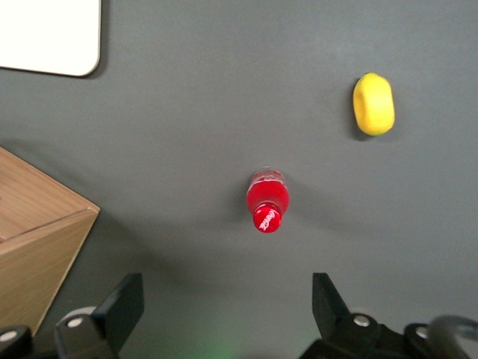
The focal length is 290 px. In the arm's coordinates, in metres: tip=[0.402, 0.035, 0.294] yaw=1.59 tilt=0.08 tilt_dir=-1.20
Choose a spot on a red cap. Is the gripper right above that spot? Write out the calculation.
Red cap: pixel (266, 216)
Where the gripper would land: (246, 202)
Error right in the image ≈ 0.022 m
Error up in the image ≈ 0.001 m
Image right, in the arm's axes = (cos(yaw), sin(yaw)) = (cos(1.59), sin(1.59)) = (-0.019, 1.000)
Image up, in the arm's axes = (-sin(yaw), cos(yaw)) = (-1.000, -0.019)
Move = error right × image right + error up × image up = 0.022 × (-0.019, 1.000) + 0.001 × (-1.000, -0.019) = (-0.001, 0.022) m
New position = tip + move = (0.402, 0.035) + (-0.001, 0.022) = (0.401, 0.057) m
Length of the move = √((-0.001)² + 0.022²) = 0.022 m
Lined up (within 0.02 m)? 0.022 ≥ 0.02, so no
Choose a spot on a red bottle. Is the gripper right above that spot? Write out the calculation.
Red bottle: pixel (267, 194)
Where the gripper would land: (246, 202)
Error right in the image ≈ 0.024 m
Error up in the image ≈ 0.013 m
Image right, in the arm's axes = (cos(yaw), sin(yaw)) = (cos(1.59), sin(1.59)) = (-0.019, 1.000)
Image up, in the arm's axes = (-sin(yaw), cos(yaw)) = (-1.000, -0.019)
Move = error right × image right + error up × image up = 0.024 × (-0.019, 1.000) + 0.013 × (-1.000, -0.019) = (-0.013, 0.024) m
New position = tip + move = (0.402, 0.035) + (-0.013, 0.024) = (0.389, 0.059) m
Length of the move = √((-0.013)² + 0.024²) = 0.027 m
Lined up (within 0.02 m)? 0.027 ≥ 0.02, so no
